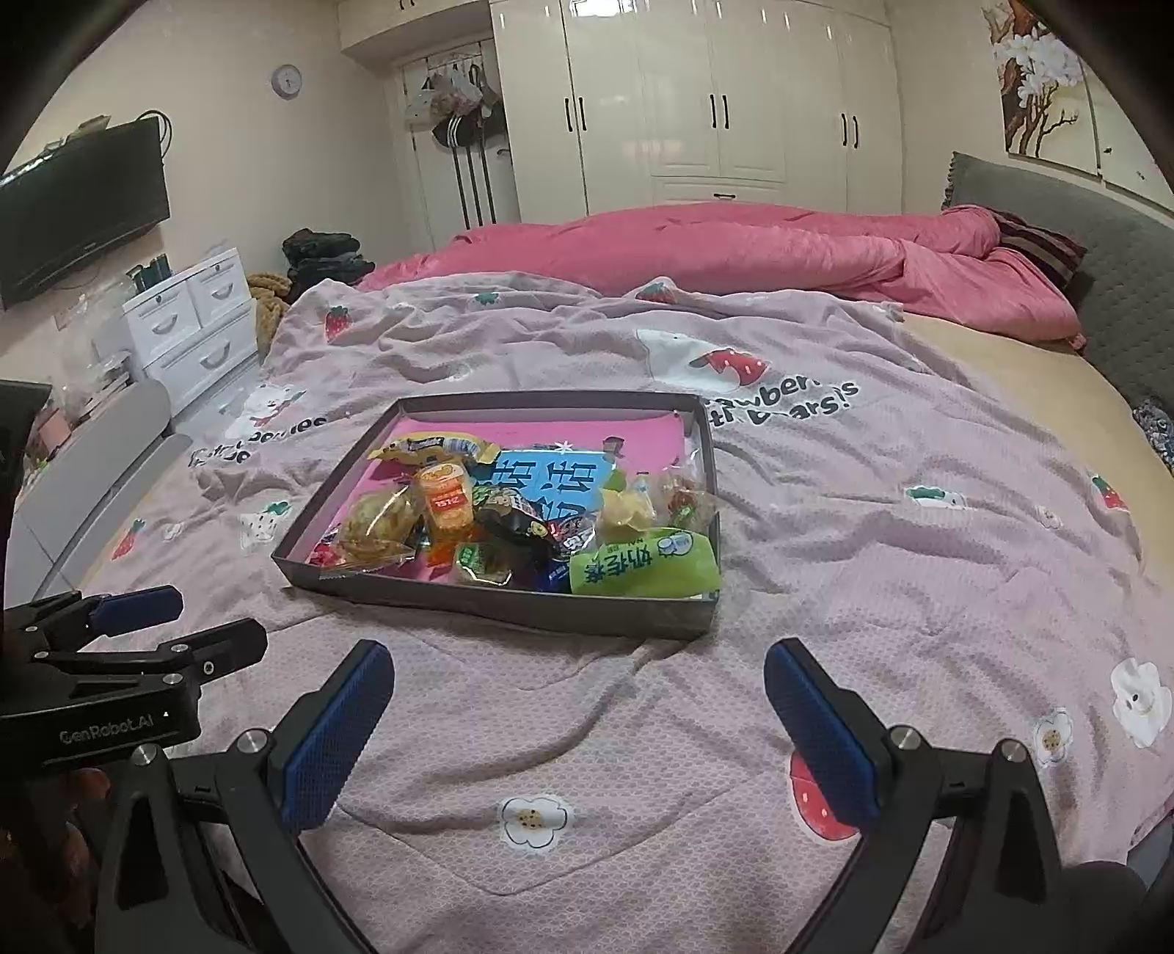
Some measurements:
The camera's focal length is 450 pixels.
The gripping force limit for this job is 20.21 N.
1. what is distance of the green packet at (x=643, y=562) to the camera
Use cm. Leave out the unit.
23
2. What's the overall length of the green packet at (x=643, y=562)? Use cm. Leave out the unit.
8
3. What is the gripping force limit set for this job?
20.21 N
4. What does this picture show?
It shows a bedroom where robotic grippers are in front of a box of wrapped snacks on a bed.
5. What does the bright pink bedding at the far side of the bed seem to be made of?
It seems to be made of soft fabric.
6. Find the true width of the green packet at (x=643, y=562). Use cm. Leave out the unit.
4
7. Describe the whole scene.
A shallow open box of packaged snacks sits on a bed covered with a pale pinkish blanket printed with strawberries, flowers and bears. Black gripper jaws with blue pads reach in from the bottom of the view, and another gripper is at the left. Behind the bed are white wardrobes, with a wall-mounted TV and white drawers on the left.
